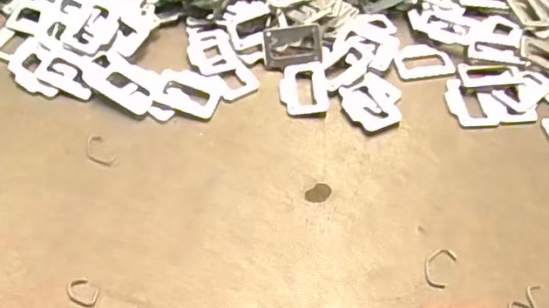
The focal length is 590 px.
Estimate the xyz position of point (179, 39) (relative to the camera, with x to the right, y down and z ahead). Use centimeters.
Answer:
(-8.5, -10.4, 53.0)

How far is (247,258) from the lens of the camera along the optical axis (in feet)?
1.351

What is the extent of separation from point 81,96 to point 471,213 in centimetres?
32.6

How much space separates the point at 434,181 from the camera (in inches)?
17.76

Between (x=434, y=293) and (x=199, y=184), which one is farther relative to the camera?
(x=199, y=184)

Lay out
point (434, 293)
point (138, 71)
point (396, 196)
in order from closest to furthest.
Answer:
1. point (434, 293)
2. point (396, 196)
3. point (138, 71)

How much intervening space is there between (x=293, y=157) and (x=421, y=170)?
100mm

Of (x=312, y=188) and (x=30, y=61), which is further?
(x=30, y=61)

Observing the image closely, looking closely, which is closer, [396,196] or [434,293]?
[434,293]

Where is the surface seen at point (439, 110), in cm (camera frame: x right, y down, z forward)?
(13.9, -3.7, 49.3)

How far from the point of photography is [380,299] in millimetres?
393

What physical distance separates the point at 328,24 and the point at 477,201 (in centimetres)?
20.6

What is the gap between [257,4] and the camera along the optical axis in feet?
1.740

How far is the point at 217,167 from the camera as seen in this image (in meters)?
0.455

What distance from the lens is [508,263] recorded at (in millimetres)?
413

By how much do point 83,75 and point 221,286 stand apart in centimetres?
22.1

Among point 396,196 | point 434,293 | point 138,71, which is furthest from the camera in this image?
point 138,71

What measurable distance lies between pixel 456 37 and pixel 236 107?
0.703 feet

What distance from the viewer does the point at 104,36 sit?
0.506 metres

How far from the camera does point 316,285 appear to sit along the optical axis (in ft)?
1.307

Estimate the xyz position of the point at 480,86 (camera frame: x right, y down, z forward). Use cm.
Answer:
(17.8, -5.8, 50.7)

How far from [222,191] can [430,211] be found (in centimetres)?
15.5

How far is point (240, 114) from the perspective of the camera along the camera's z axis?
486 mm
